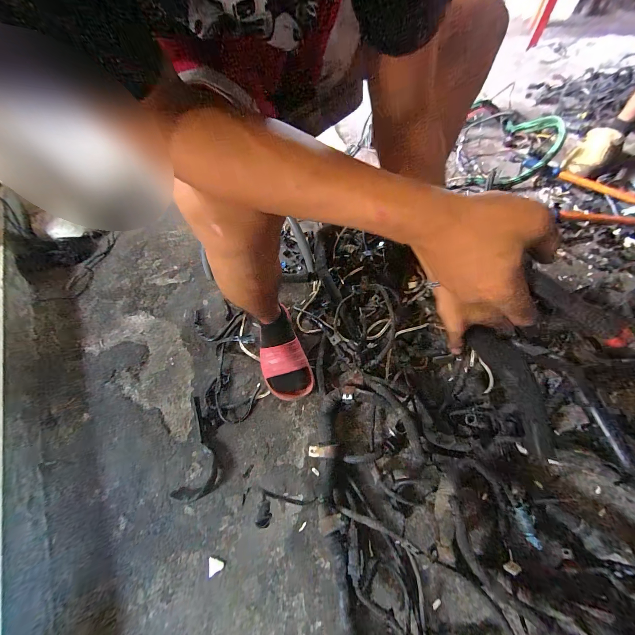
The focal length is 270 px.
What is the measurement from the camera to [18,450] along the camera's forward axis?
0.54 m

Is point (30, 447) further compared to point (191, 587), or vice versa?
point (30, 447)

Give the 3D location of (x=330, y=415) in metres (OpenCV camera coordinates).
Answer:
(0.028, 0.210, 0.573)

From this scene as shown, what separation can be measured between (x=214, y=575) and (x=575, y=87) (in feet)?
7.19

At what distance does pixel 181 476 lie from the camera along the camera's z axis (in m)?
0.56

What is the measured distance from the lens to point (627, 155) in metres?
0.98

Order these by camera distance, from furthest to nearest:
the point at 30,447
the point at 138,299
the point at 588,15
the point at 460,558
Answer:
the point at 588,15
the point at 138,299
the point at 30,447
the point at 460,558

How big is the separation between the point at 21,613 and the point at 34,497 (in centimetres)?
17.6

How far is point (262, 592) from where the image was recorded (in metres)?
0.47

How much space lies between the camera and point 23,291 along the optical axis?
29.09 inches

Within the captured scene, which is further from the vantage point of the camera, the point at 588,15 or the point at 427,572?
the point at 588,15

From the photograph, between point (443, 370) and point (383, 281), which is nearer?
point (443, 370)

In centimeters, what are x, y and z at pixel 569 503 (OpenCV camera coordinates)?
(45.6, 33.7, 48.5)

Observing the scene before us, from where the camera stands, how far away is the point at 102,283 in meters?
0.81

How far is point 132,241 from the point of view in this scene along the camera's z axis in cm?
88.4

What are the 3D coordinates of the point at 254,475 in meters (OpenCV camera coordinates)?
(-0.131, 0.326, 0.552)

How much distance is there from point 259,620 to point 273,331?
0.52 meters

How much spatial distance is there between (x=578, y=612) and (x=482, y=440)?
24.6 cm

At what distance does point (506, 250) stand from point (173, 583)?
2.325 ft

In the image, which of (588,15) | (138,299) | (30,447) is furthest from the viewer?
(588,15)

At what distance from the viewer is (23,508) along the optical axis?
50.0 centimetres

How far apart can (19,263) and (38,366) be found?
1.141ft

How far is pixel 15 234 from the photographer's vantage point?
2.703 ft
